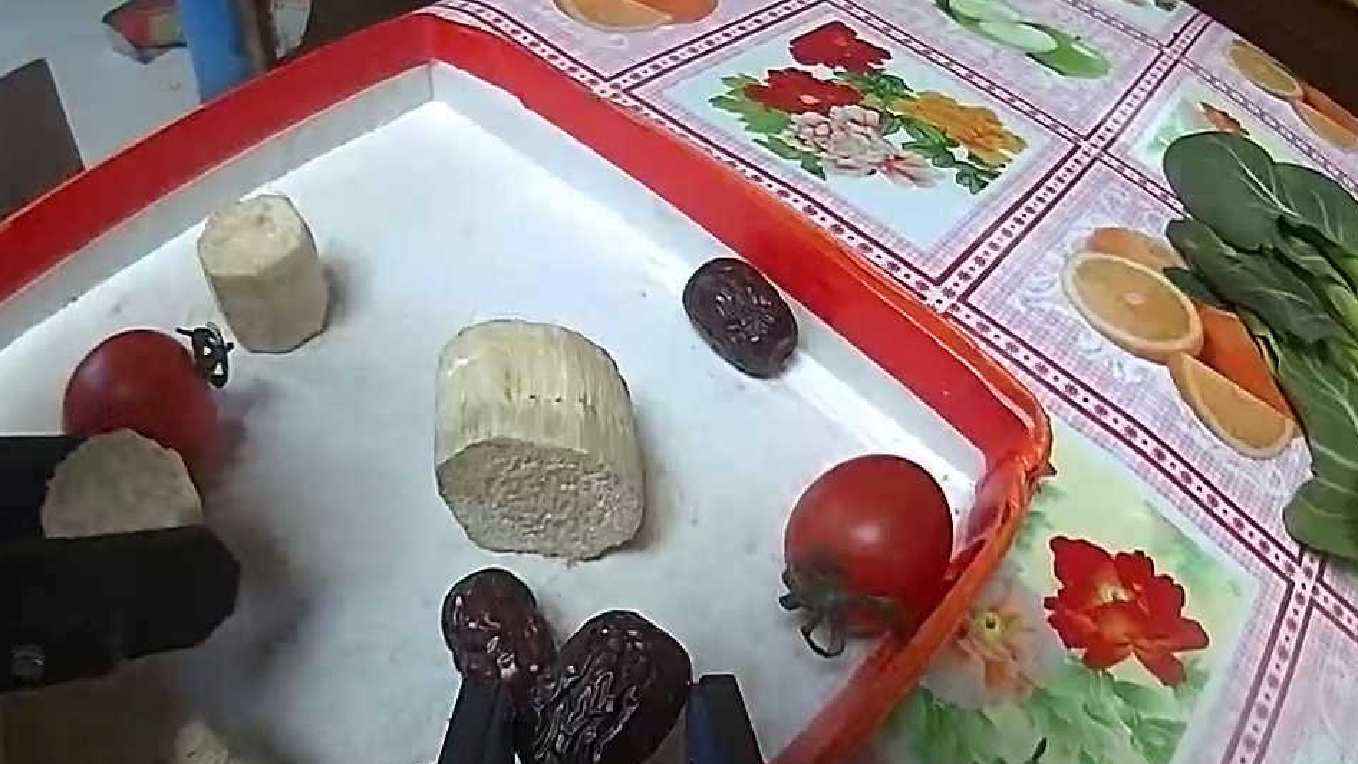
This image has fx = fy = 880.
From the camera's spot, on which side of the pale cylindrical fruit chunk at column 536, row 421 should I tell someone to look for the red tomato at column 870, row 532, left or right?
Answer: Right.
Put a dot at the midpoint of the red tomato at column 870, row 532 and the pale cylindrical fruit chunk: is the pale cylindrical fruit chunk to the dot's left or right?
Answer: Left.
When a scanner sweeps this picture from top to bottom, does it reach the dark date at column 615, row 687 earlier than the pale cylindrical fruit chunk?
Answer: No.
